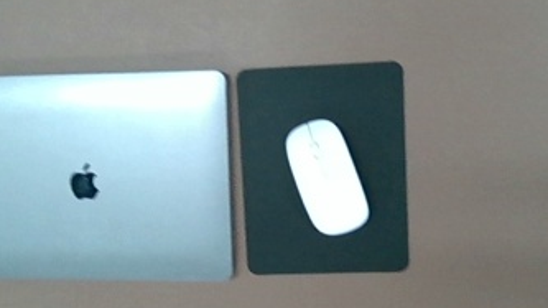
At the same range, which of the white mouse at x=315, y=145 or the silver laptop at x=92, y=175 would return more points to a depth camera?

The silver laptop

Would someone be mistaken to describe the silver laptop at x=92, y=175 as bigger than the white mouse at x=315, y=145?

No

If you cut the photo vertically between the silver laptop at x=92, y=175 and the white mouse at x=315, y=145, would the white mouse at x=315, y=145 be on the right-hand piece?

Yes

